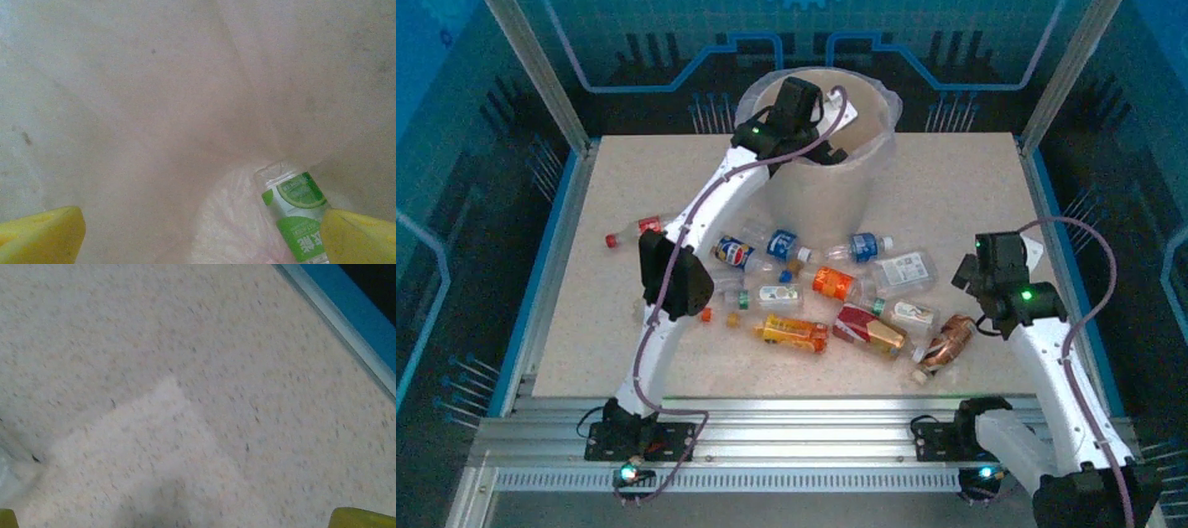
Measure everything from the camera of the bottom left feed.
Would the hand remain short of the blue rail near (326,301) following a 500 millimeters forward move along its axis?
No.

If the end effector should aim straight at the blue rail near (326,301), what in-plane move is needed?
153 millimeters to the right, 31 millimeters up.

